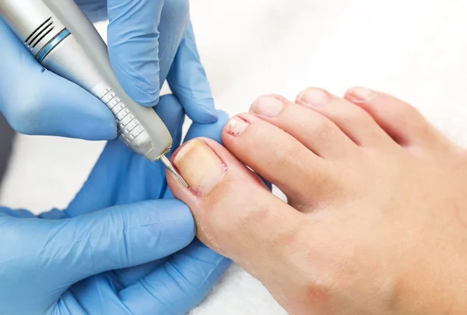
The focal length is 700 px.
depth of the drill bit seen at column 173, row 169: 8.9 inches
